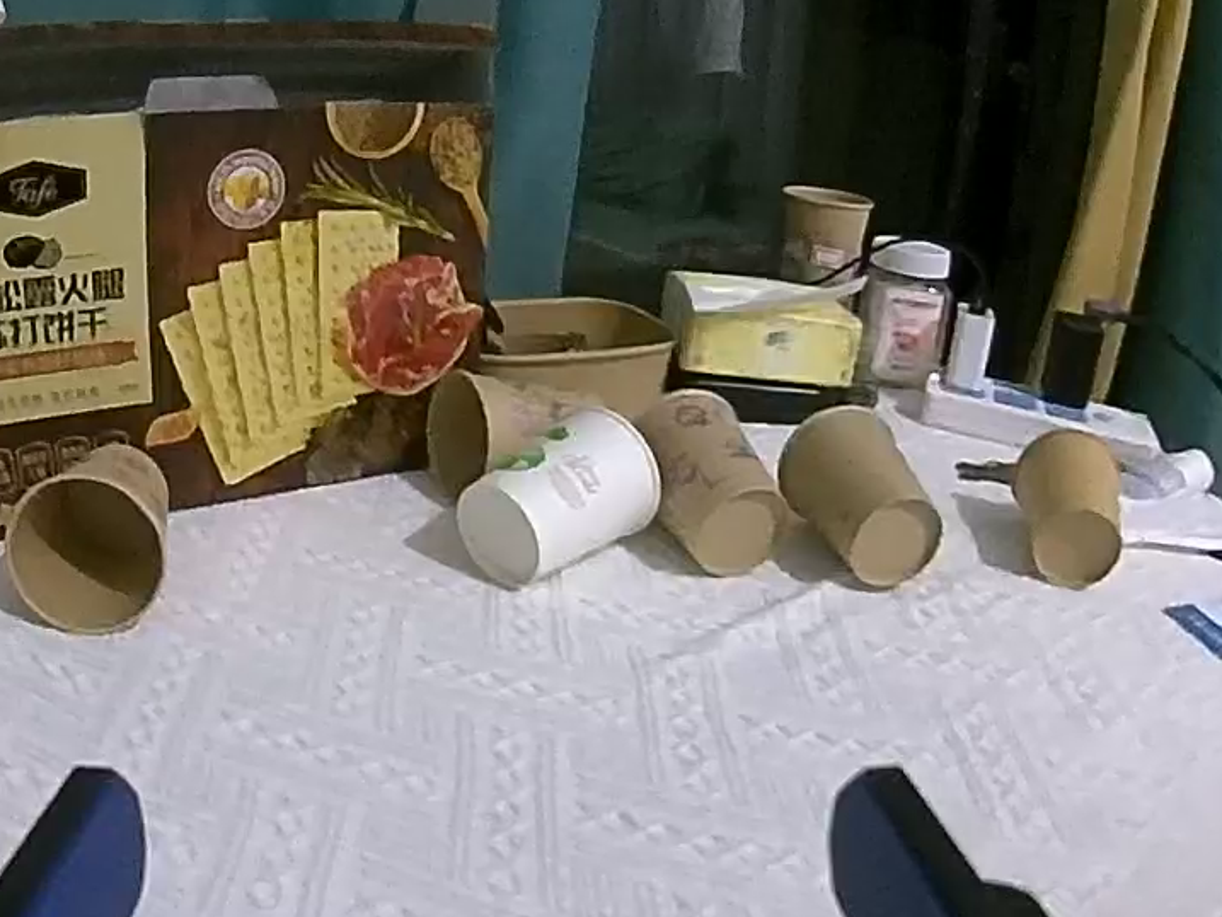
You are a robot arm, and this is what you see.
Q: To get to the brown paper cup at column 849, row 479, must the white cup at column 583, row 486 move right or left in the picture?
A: Right
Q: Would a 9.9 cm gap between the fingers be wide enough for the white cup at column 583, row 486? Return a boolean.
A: True
